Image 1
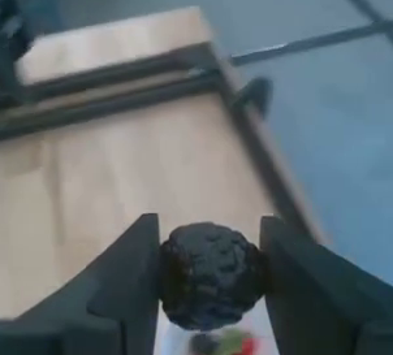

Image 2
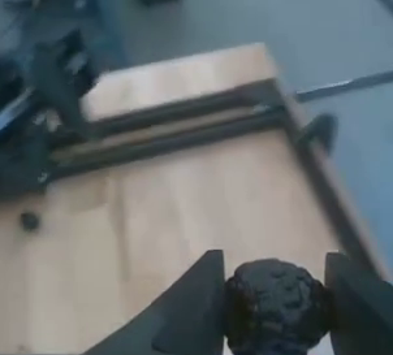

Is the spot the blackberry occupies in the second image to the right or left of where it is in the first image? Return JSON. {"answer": "right"}
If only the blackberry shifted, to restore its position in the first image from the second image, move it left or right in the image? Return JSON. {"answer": "left"}
